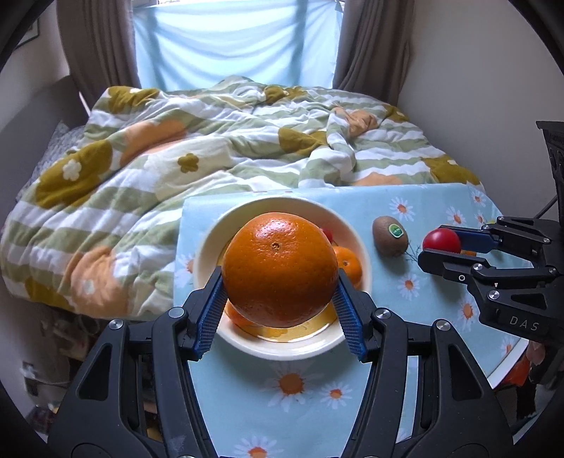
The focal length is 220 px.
In camera coordinates, the cream bowl near (314, 344) has a depth of 18.8 cm.
A string stretched from the large round orange near (279, 266) to the daisy-print light-blue cloth near (249, 396) would measure 19.0 cm.
The large round orange near (279, 266) measures 5.4 cm across.
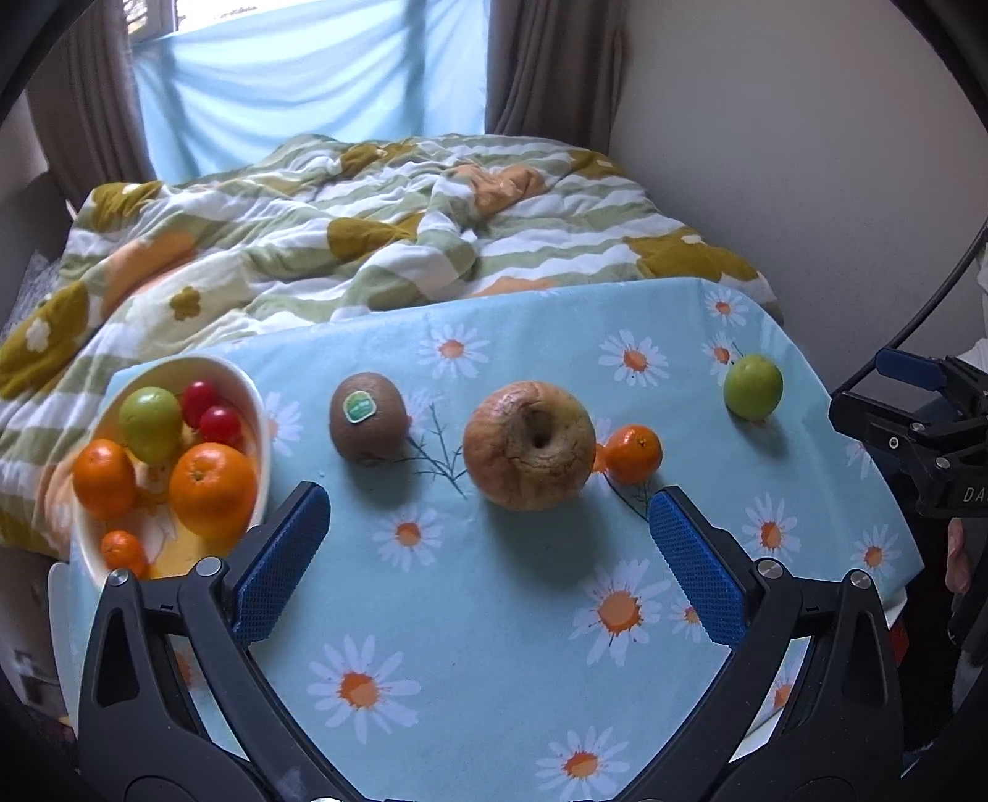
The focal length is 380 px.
In camera coordinates, the daisy-print light-blue cloth near (457, 647) has a depth of 16.7 cm.
A string stretched from the large cracked yellow-brown apple near (530, 443) to the white bowl near (173, 374) would measure 27.3 cm.
The large cracked yellow-brown apple near (530, 443) measures 6.9 cm across.
